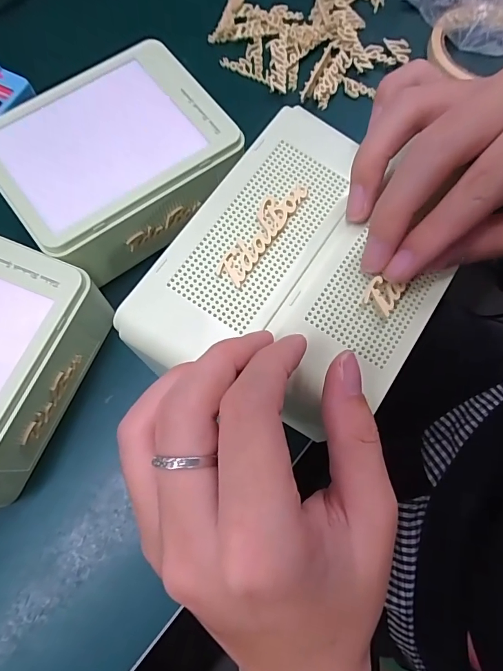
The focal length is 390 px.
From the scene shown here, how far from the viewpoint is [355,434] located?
0.126 m

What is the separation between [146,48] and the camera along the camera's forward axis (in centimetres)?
27.1

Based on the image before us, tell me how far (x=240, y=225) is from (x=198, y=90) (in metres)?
0.146

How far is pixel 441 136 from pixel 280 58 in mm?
248

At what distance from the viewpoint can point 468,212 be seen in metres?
0.139

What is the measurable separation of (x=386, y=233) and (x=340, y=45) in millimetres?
279

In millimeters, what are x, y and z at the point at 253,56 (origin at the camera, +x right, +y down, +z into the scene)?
(2, -228, 339)

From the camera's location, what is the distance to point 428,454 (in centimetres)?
33.1

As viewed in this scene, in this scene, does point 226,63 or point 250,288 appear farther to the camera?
point 226,63

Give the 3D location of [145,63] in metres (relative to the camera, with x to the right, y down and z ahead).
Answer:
(-0.067, -0.174, 0.267)

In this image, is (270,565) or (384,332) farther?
(384,332)

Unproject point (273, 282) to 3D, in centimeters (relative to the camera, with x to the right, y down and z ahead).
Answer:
(0.9, -2.2, 16.6)

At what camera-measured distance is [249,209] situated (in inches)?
6.86

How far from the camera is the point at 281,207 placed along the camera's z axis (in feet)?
0.569

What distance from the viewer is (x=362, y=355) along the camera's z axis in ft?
0.510

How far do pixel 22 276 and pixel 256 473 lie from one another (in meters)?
0.190

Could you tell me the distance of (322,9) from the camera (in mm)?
347

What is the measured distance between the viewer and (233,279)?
0.164 m

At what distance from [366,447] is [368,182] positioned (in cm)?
10.4

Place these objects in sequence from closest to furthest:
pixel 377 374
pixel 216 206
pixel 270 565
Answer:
pixel 270 565
pixel 377 374
pixel 216 206

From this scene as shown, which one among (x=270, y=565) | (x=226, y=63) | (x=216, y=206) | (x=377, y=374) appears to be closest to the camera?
(x=270, y=565)

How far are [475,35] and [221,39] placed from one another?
0.205m

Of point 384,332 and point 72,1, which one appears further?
point 72,1
